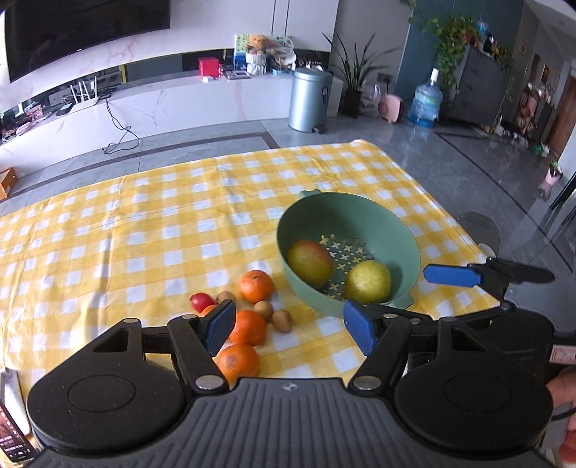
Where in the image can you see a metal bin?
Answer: (310, 99)
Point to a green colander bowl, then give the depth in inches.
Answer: (360, 216), 16.4 inches
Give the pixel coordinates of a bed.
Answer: no bed in view
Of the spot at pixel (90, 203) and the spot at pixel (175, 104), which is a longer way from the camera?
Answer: the spot at pixel (175, 104)
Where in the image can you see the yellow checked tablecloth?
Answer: (144, 223)
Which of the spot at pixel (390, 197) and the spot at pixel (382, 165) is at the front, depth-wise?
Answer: the spot at pixel (390, 197)
